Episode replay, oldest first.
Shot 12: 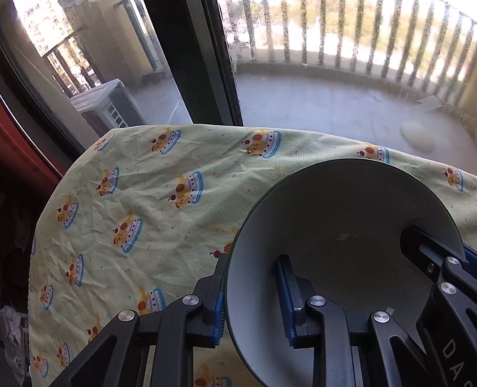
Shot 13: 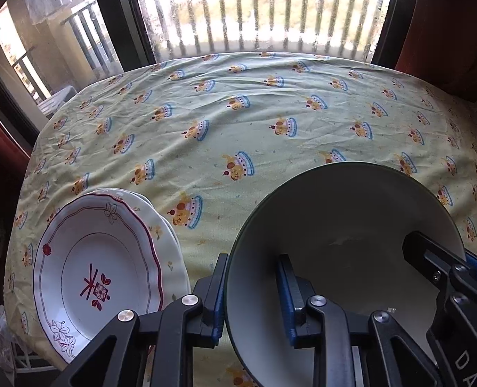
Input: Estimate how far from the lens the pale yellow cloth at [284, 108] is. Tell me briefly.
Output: Estimated at 288 millimeters.
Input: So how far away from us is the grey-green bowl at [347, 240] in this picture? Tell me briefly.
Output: 120 millimeters from the camera.
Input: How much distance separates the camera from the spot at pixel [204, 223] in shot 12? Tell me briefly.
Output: Approximately 178 millimeters.
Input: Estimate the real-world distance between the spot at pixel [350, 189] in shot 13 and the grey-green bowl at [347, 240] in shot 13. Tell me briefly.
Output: Around 34 millimeters, point to point.
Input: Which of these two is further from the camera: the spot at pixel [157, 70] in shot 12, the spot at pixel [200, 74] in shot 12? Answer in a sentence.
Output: The spot at pixel [157, 70] in shot 12 is further.
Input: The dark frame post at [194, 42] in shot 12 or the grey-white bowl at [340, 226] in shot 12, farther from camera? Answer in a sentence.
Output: The dark frame post is farther.
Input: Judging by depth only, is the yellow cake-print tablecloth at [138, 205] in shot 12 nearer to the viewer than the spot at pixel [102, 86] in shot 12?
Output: Yes
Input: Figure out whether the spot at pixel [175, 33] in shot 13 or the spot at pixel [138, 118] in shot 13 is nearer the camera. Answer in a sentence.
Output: The spot at pixel [138, 118] in shot 13 is the nearer one.
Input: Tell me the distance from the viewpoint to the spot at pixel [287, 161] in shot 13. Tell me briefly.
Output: About 243 millimeters from the camera.
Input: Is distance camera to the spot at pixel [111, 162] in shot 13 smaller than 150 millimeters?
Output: No
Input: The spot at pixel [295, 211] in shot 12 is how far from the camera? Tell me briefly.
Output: Depth: 115 millimeters.
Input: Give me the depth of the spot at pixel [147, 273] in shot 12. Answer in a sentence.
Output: The camera is 165 millimeters from the spot at pixel [147, 273] in shot 12.
